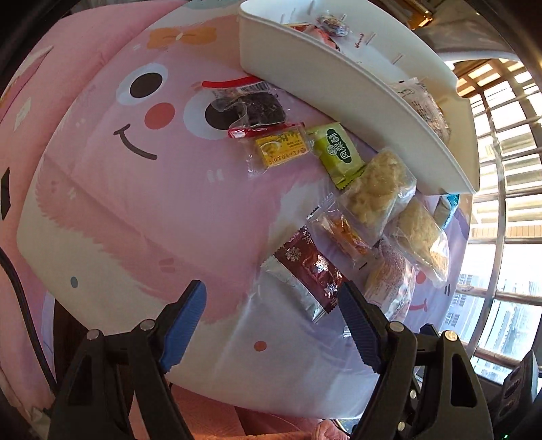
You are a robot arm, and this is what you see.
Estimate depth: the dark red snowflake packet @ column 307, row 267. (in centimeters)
The camera is 17.3 centimeters from the dark red snowflake packet @ column 307, row 267.
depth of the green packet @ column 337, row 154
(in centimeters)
Estimated at 18.3 centimeters.
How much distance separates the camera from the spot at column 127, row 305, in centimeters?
15.8 centimeters from the camera.
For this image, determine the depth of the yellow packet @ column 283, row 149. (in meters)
Depth: 0.169 meters.
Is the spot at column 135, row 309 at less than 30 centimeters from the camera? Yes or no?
Yes
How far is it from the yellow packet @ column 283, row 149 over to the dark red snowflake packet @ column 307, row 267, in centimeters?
Estimated: 10.3 centimeters.
